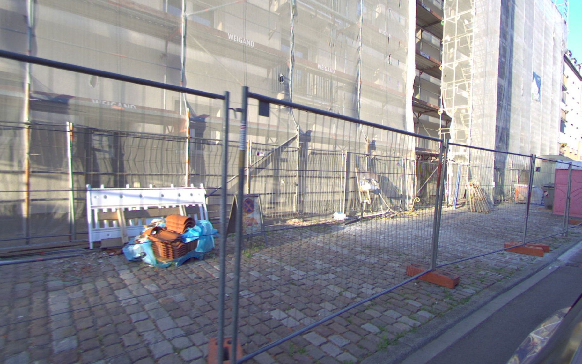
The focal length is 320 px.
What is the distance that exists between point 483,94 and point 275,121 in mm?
10252

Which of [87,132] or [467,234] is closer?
[87,132]

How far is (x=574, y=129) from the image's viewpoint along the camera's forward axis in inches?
1628

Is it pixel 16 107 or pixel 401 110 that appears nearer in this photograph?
pixel 16 107

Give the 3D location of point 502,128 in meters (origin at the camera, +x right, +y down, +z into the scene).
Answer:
(12.85, -3.12, 19.43)

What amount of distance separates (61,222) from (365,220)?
760 centimetres

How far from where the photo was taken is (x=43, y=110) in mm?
6364

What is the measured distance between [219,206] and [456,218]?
814 centimetres

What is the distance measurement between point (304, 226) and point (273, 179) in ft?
9.06

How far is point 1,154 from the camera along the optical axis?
19.7 ft

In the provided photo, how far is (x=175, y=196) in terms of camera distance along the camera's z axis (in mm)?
6303

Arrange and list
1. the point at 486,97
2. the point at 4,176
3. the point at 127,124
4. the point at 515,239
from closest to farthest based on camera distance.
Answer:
1. the point at 4,176
2. the point at 515,239
3. the point at 127,124
4. the point at 486,97

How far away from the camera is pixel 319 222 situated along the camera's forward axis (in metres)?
8.37

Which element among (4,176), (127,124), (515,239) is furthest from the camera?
(127,124)

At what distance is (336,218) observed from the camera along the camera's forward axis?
29.5ft

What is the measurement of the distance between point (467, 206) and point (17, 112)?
1589 cm

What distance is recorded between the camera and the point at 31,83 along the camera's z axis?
5884 mm

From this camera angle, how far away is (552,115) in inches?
1093

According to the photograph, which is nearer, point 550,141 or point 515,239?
point 515,239

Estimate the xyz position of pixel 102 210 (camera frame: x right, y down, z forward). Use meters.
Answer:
(-3.36, 0.48, 5.59)

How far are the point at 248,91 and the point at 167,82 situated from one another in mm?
489

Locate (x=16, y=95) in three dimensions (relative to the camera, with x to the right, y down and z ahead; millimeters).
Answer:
(-4330, -1317, 4897)

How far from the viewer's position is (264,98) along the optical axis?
6.97ft
